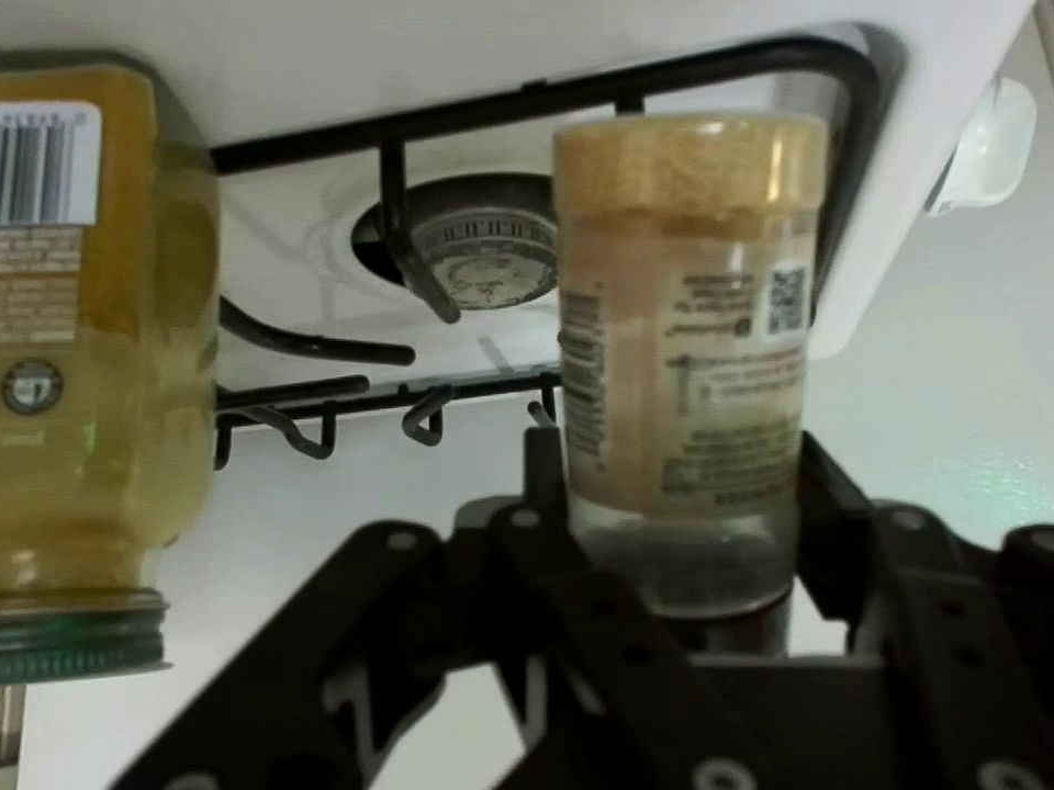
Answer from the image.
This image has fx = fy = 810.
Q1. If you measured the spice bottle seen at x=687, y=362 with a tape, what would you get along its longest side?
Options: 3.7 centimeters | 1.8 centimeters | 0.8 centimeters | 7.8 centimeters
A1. 7.8 centimeters

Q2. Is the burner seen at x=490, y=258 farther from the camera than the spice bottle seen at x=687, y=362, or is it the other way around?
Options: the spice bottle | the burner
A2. the burner

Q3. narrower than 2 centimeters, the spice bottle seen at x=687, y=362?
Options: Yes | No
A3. No

